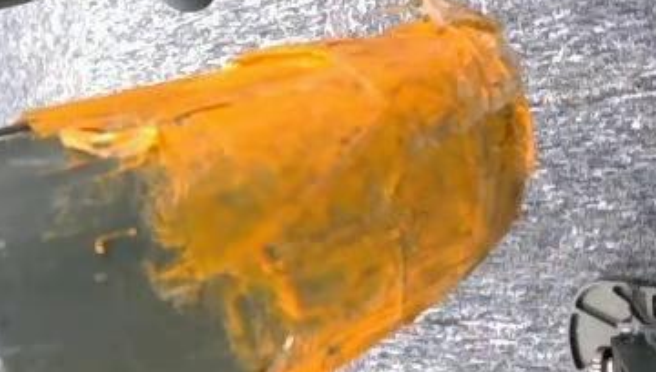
sensor-to-point <263, 6> distance:
96.5 cm
point <343, 19> depth value:
87.9 cm
depth reading for point <378, 20>:
84.4 cm
point <545, 283> camera distance:
72.6 cm
